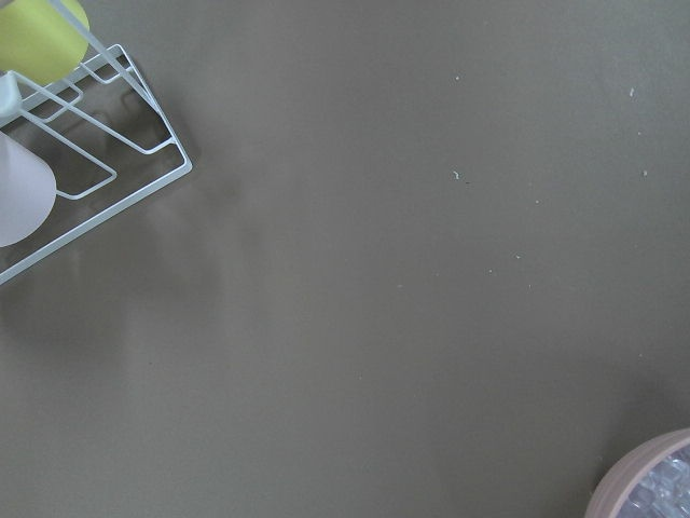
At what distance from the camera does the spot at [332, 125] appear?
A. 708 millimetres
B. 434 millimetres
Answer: B
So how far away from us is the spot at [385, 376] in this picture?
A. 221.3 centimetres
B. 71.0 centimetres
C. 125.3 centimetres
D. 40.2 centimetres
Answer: D
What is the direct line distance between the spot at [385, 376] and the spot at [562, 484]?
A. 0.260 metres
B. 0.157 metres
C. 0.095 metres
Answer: B
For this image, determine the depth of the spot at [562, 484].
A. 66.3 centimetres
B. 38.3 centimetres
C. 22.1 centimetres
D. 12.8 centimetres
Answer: B
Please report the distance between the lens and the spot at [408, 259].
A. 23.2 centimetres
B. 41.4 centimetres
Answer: B
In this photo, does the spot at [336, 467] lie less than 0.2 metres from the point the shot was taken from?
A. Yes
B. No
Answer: B
